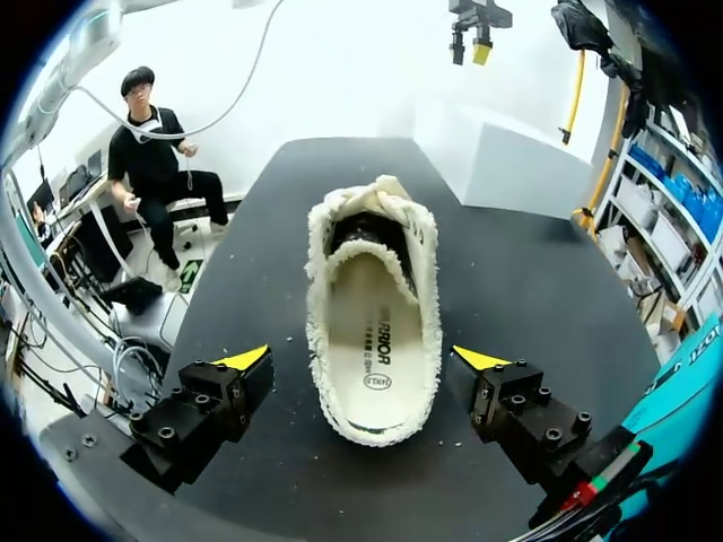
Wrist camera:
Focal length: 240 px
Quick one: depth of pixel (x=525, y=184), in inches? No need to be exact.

12 inches

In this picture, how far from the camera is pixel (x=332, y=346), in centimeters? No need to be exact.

15 centimeters

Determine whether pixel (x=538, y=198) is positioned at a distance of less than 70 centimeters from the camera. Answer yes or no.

yes

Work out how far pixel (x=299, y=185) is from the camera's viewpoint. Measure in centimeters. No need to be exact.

38 centimeters

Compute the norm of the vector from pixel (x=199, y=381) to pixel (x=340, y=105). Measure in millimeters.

1545 millimeters

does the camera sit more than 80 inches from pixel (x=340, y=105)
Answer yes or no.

no

